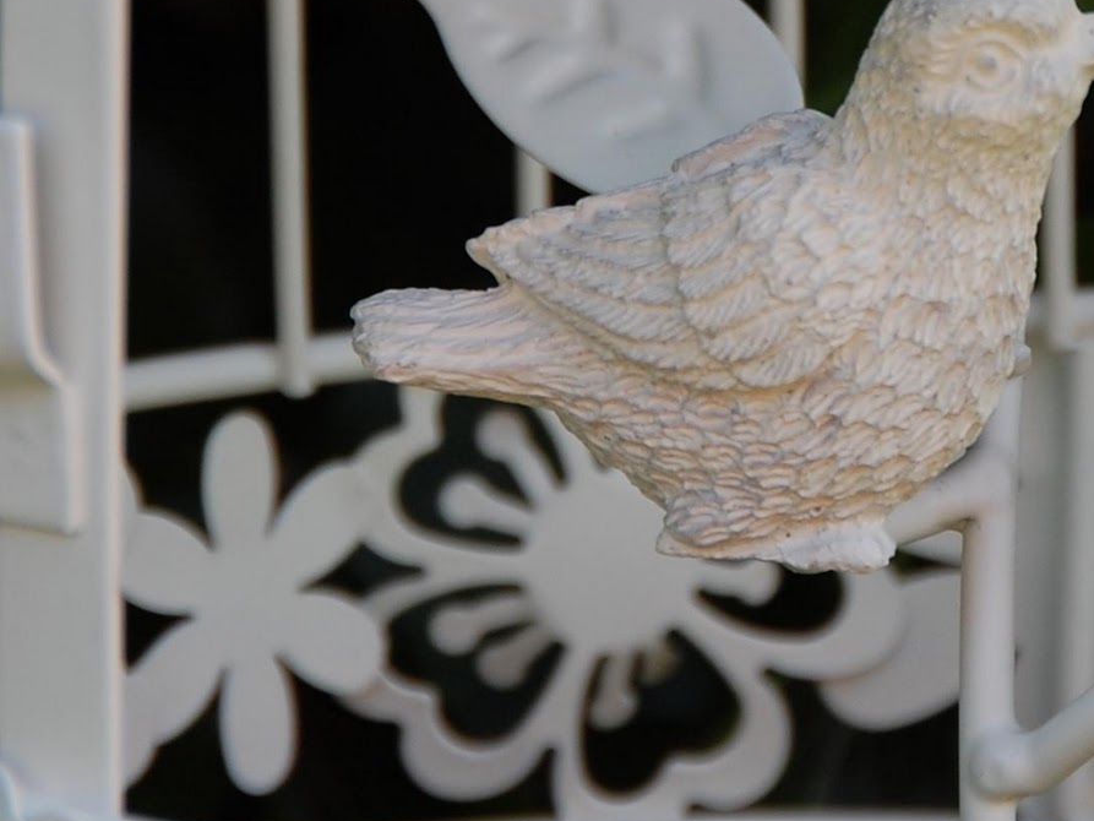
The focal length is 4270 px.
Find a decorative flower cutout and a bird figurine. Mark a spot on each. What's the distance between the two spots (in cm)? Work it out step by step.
Decorative flower cutout: at (578, 620), depth ≈ 45.4 cm
Bird figurine: at (796, 279), depth ≈ 31.6 cm
Offset in the image plane ≈ 5.1 cm
Depth offset = 45.4 − 31.6 = 13.8 cm
Straight-line distance = √(offset in the image plane² + depth offset²) = √(5.1² + 13.8²) = 14.7 cm
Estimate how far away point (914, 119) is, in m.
0.314
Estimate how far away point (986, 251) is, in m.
0.320
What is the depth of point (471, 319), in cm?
32.9
